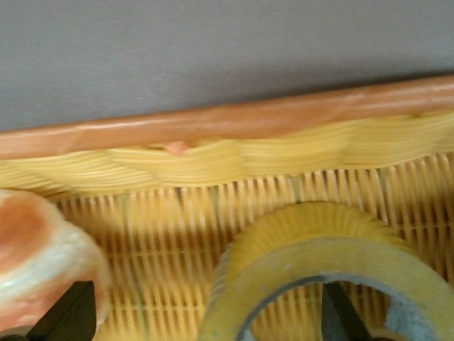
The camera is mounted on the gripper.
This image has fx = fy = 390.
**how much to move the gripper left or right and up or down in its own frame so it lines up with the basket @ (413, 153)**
Move 9.4cm right and 6.4cm up.

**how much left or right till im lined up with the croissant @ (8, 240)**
Should be 8.3cm left.

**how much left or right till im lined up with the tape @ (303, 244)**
Should be 3.7cm right.

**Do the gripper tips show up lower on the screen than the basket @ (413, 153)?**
Yes.

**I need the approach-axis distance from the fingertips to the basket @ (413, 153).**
That'd be 1.9cm.

